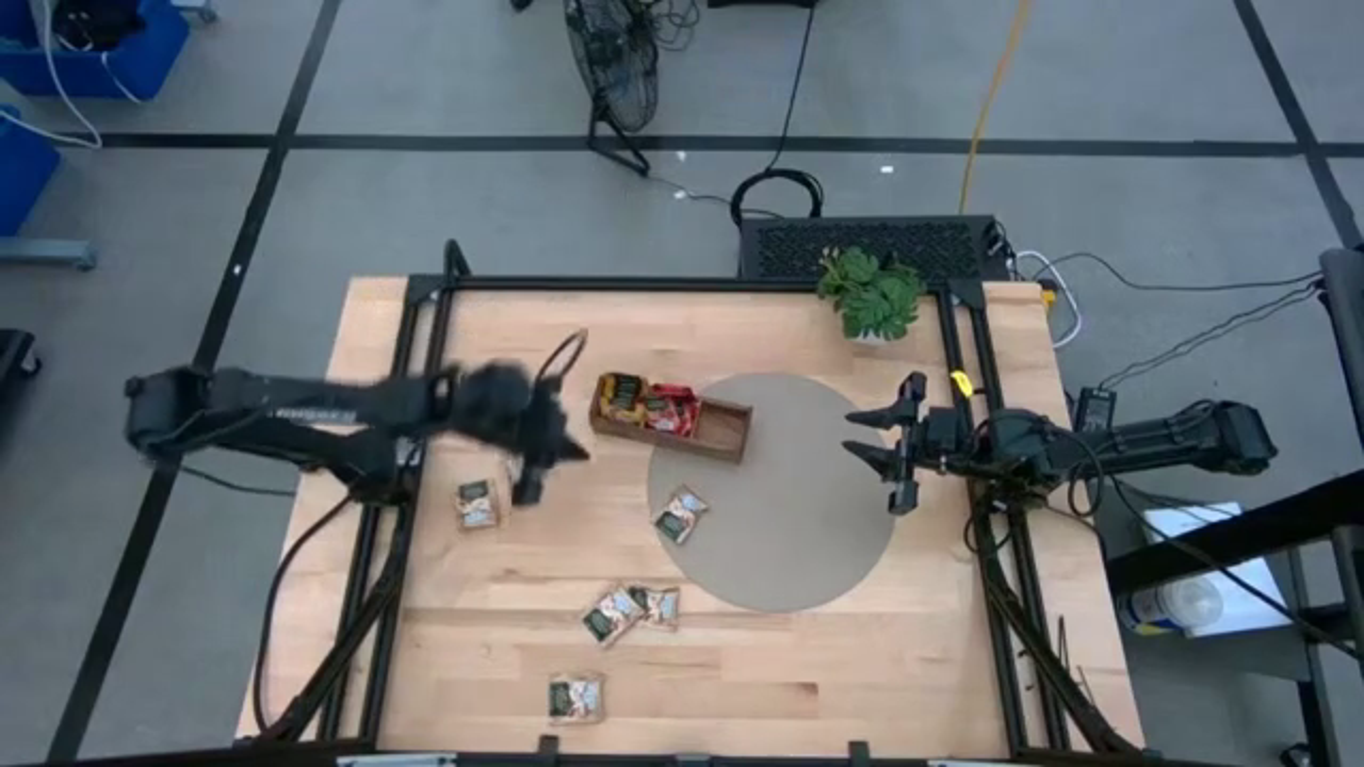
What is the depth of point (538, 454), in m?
0.879
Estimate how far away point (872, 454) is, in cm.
84.4
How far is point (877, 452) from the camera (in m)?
0.844
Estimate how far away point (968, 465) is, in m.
0.839
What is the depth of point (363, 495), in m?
0.931
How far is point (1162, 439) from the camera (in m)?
0.807
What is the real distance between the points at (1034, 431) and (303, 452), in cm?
86.9
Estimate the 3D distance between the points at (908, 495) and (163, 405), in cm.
82.1
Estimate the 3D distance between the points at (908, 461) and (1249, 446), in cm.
40.5
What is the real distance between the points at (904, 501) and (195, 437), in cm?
77.9
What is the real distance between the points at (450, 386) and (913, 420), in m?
0.571
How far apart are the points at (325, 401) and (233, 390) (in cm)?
8.5
